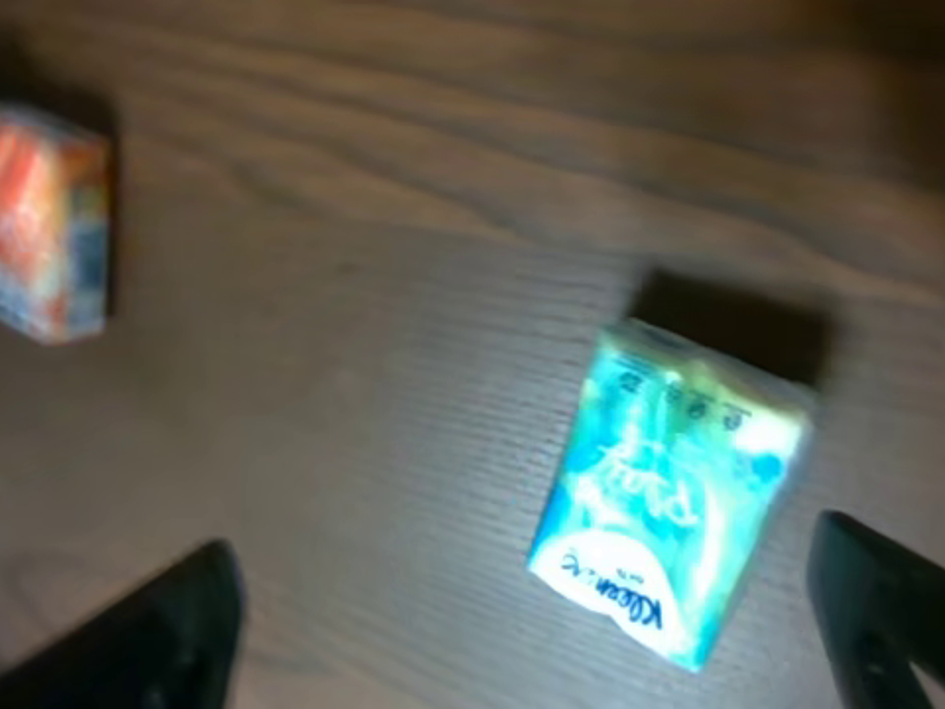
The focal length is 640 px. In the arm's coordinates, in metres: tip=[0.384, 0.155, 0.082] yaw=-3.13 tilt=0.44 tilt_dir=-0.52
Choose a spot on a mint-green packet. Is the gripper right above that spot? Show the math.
Mint-green packet: pixel (693, 422)
Going straight down, the gripper lands at: (611, 449)
Gap right in the picture ≈ 0.019 m
Gap up in the picture ≈ 0.010 m
Picture right, in the arm's axes = (cos(yaw), sin(yaw)) = (cos(-3.13), sin(-3.13)) = (-1.000, -0.012)
Picture up, in the arm's axes = (-sin(yaw), cos(yaw)) = (0.012, -1.000)
Move = gap right * picture right + gap up * picture up = 0.019 * (-1.000, -0.012) + 0.010 * (0.012, -1.000) = (-0.019, -0.010) m
Goal = tip + move = (0.384, 0.155) + (-0.019, -0.010) = (0.365, 0.145) m
Length of the move = sqrt((-0.019)^2 + (-0.010)^2) = 0.021 m
Lined up (within 0.02 m)? 0.021 >= 0.02, so no
